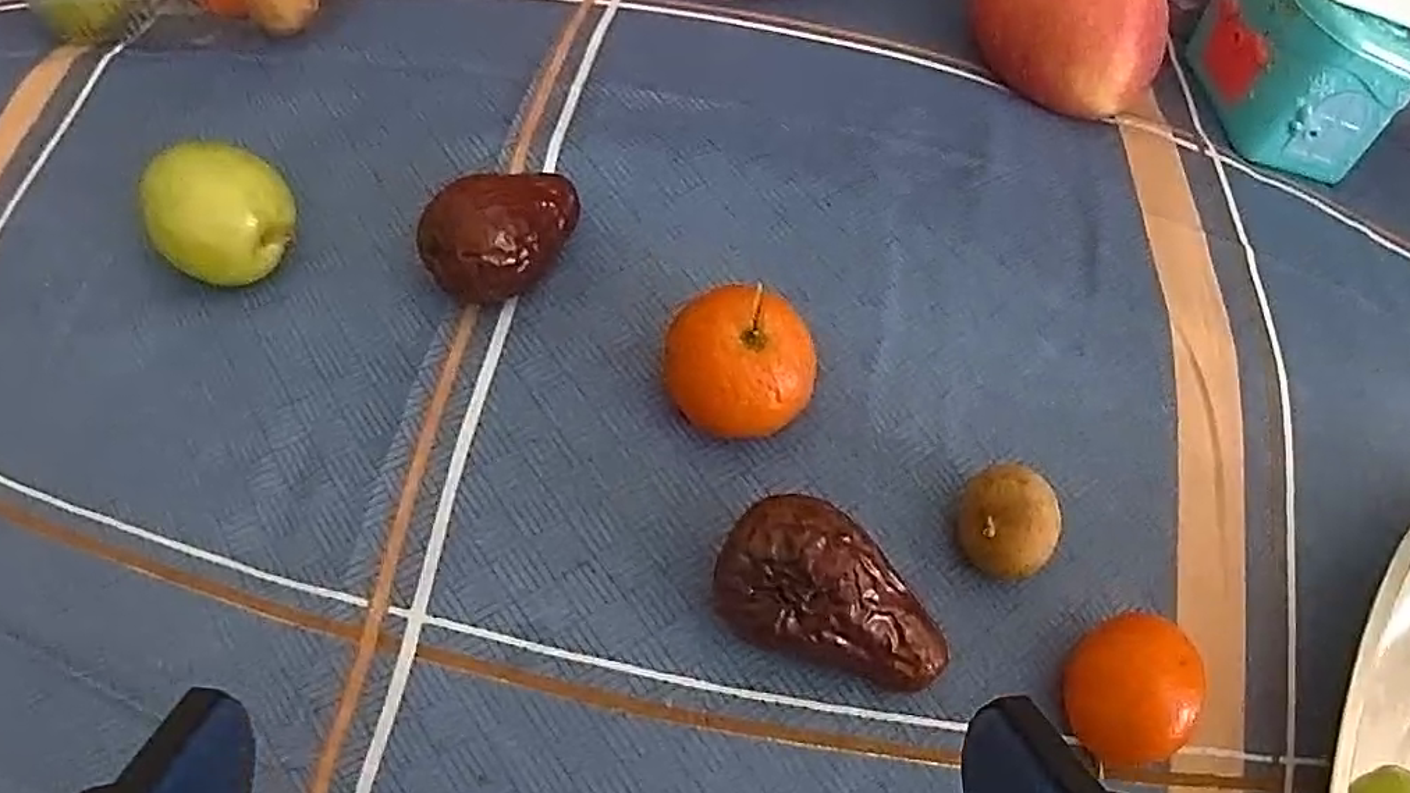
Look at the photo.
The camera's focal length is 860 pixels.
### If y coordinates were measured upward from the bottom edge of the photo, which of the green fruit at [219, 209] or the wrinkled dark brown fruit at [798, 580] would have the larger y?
the green fruit

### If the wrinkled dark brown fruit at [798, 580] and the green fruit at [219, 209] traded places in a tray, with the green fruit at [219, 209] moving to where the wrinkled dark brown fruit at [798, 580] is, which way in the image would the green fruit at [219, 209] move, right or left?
right

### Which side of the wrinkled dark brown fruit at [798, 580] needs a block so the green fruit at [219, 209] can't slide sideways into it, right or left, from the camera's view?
left

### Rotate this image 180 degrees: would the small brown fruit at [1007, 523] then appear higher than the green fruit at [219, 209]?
yes

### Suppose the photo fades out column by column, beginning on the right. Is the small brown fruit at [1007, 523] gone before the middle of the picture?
yes

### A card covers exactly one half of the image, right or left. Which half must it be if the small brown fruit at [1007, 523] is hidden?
right

